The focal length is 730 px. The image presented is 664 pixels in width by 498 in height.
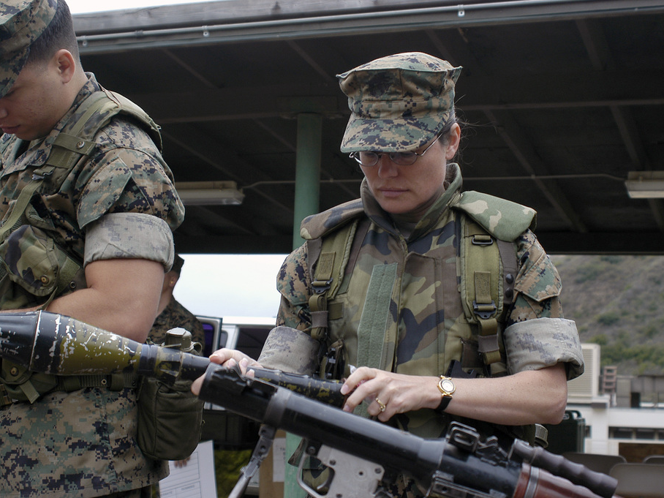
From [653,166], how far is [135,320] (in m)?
8.09

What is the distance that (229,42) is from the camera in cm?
530

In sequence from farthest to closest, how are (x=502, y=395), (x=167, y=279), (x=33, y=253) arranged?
(x=167, y=279), (x=33, y=253), (x=502, y=395)

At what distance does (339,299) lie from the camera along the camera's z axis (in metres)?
1.89

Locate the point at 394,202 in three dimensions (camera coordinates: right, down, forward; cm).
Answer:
(16, -12, 187)

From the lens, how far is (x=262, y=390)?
1319 millimetres

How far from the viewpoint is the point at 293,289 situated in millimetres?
1970

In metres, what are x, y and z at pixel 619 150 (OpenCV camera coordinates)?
(3.20, -1.10, 8.13)

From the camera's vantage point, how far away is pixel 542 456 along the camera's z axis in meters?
1.25

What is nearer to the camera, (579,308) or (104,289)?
(104,289)

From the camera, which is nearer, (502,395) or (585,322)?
(502,395)

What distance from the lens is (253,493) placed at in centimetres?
673

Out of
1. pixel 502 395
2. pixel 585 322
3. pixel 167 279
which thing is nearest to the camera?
pixel 502 395

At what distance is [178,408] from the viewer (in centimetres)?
208

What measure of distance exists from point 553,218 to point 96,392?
9.58 metres

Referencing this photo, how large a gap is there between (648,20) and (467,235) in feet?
14.9

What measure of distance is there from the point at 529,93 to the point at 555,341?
5228 millimetres

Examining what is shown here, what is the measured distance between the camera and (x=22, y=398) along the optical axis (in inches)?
75.9

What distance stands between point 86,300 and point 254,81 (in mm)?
5475

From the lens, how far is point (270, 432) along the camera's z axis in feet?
4.41

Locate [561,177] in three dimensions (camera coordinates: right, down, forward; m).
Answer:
(2.76, -0.86, 8.80)

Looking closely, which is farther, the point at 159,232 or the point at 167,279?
the point at 167,279

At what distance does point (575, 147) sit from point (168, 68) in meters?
4.49
